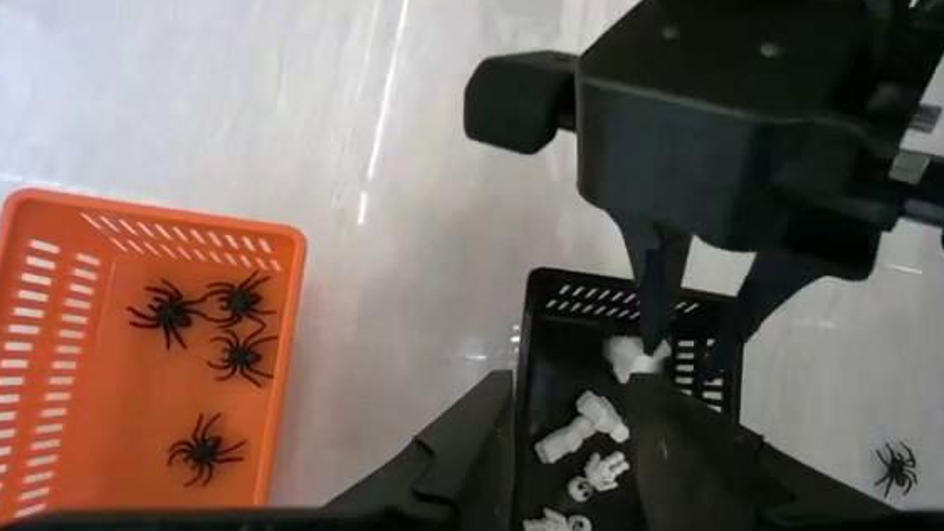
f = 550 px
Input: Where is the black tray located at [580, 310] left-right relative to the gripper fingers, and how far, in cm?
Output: right 2.0 centimeters
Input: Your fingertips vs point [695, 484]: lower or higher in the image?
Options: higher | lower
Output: higher
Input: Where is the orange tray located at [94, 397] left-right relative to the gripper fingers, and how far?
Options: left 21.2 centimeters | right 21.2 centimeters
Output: left 21.2 centimeters
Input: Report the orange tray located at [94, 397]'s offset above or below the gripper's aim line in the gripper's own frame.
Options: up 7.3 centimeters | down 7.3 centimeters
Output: down 7.3 centimeters
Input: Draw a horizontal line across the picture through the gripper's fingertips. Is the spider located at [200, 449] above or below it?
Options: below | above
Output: below
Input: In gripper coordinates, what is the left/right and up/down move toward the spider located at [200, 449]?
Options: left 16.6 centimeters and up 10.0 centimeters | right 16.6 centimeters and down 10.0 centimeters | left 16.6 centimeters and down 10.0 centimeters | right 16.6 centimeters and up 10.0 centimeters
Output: left 16.6 centimeters and down 10.0 centimeters
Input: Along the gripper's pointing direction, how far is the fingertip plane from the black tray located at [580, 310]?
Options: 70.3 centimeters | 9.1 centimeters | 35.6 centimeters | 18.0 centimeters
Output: 18.0 centimeters
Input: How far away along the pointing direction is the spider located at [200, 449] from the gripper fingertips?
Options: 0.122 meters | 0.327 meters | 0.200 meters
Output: 0.122 meters
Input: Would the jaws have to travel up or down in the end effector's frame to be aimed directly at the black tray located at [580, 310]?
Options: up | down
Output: down
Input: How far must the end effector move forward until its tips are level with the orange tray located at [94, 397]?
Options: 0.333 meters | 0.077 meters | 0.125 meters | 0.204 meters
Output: 0.125 meters
